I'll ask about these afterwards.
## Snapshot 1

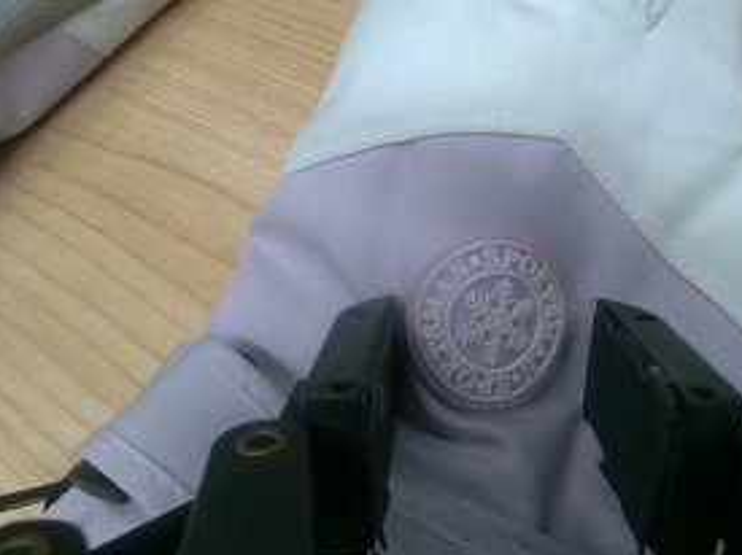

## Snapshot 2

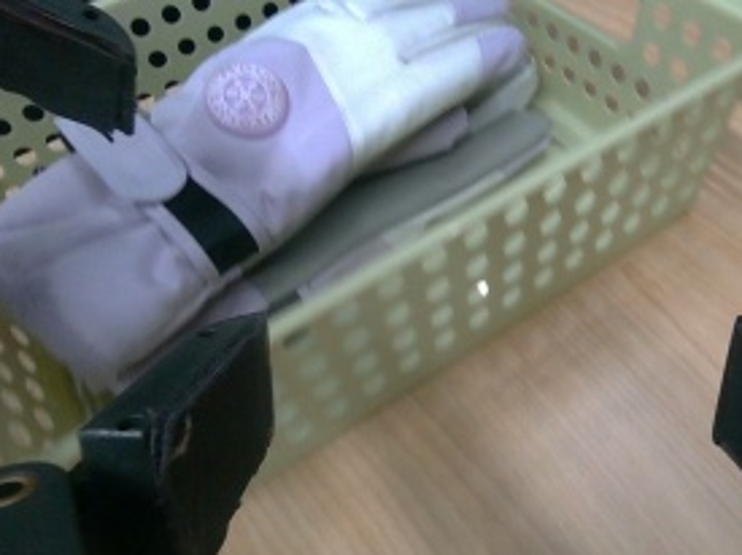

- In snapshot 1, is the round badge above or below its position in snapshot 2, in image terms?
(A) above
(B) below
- B
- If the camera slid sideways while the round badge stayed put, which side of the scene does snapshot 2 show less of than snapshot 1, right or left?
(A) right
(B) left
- B
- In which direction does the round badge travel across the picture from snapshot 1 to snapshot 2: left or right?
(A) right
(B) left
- B
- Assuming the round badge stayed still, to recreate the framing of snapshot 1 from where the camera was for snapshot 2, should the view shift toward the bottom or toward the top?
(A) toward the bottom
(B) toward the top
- B
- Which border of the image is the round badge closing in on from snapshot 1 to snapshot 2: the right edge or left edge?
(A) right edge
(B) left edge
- B
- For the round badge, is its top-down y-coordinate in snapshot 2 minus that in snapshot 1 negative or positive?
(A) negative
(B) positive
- A
